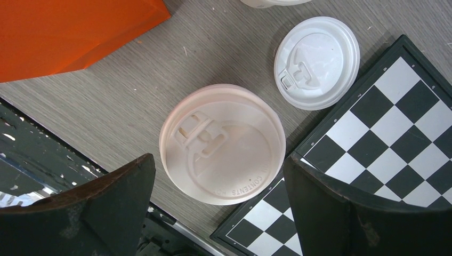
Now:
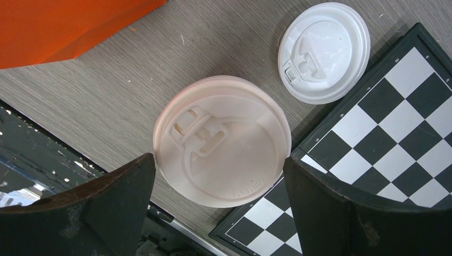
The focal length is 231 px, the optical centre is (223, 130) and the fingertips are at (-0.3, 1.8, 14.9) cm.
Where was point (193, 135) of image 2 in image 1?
[196, 138]
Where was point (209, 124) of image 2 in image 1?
[210, 128]
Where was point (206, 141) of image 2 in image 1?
[208, 143]
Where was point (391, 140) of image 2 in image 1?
[383, 143]
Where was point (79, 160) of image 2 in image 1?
[86, 164]
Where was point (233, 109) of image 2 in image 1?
[232, 114]
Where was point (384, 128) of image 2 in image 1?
[375, 132]
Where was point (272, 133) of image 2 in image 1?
[267, 136]
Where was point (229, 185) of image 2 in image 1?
[229, 183]
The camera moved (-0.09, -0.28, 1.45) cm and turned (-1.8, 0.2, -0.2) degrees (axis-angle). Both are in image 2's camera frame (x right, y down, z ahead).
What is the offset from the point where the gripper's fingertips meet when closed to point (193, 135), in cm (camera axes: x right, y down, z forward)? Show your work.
Same point in image 1: (196, 138)
Lens distortion: small
Corrected for the turn = (196, 138) rotated by (1.8, -0.2, 0.2) degrees = (195, 131)
Disparity in y = 131 - 135 = -4 px, too small to triangulate
Estimated depth ≈ 13.8 cm
Right of the camera = (x - centre x) · depth / focal length = (193 - 223) · 13.8 / 231 = -1.8 cm
Down from the camera = (y - centre y) · depth / focal length = (135 - 130) · 13.8 / 231 = 0.3 cm
From the fingertips = (right, down, depth) - fingertips = (-1.8, 0.3, 13.8) - (-0.3, 1.8, 14.9) = (-1.5, -1.5, -1.1) cm
Is that point where the fingertips would close? no
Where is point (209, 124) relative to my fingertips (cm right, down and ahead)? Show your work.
Same point in image 1: (210, 128)
Lens distortion: small
Corrected for the turn = (210, 128) rotated by (1.8, -0.2, 0.2) degrees = (209, 121)
Disparity in y = 121 - 124 = -3 px, too small to triangulate
Estimated depth ≈ 13.6 cm
Right of the camera = (x - centre x) · depth / focal length = (209 - 223) · 13.6 / 231 = -0.8 cm
Down from the camera = (y - centre y) · depth / focal length = (124 - 130) · 13.6 / 231 = -0.4 cm
From the fingertips = (right, down, depth) - fingertips = (-0.8, -0.4, 13.6) - (-0.3, 1.8, 14.9) = (-0.5, -2.2, -1.3) cm
Is that point where the fingertips would close? no
